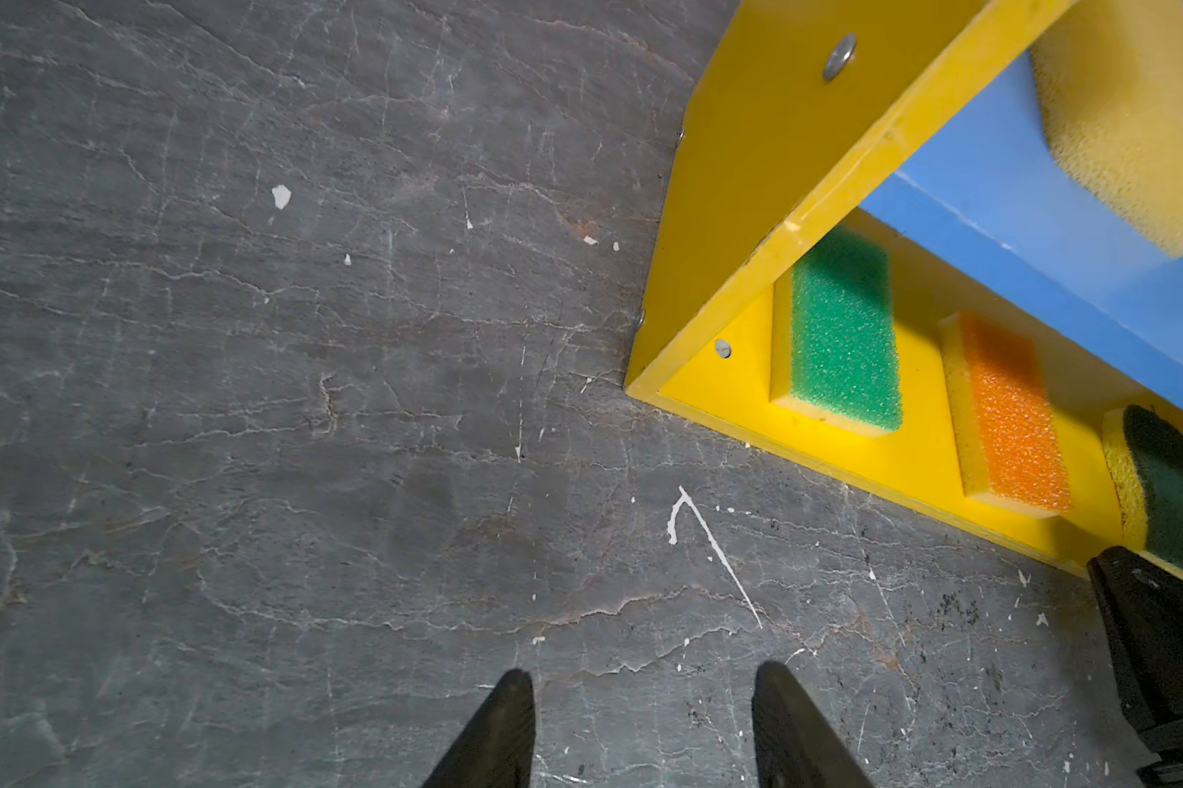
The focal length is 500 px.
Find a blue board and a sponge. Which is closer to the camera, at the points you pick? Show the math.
Blue board: pixel (983, 200), depth: about 12.8 cm
Sponge: pixel (1003, 425), depth: about 29.5 cm
Compare the depths: 12.8 < 29.5
Closer: blue board
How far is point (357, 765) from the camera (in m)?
0.15
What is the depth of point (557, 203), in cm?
25.3
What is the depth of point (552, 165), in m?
0.26
